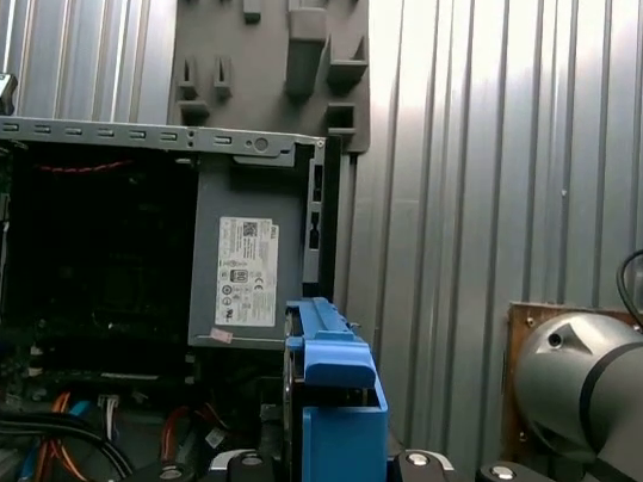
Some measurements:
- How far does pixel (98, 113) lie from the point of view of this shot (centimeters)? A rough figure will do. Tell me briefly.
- Somewhere near 49 centimeters.
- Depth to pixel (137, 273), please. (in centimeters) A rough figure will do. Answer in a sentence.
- Its depth is about 46 centimeters.
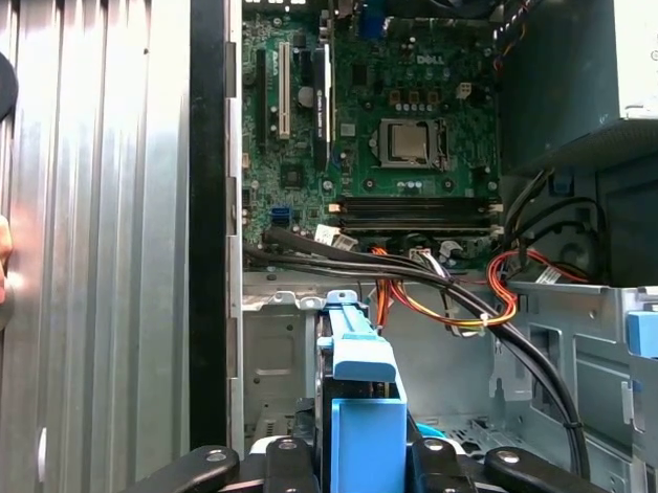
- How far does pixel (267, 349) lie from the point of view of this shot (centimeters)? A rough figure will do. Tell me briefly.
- Somewhere near 38 centimeters.
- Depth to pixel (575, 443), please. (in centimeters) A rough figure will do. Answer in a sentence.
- Its depth is about 26 centimeters.
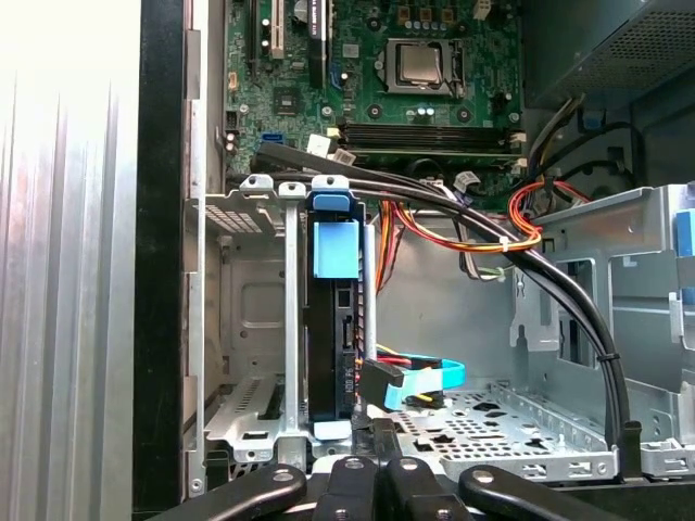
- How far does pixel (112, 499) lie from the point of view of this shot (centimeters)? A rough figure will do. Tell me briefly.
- Somewhere near 33 centimeters.
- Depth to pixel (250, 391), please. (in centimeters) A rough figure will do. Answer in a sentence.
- Its depth is about 29 centimeters.
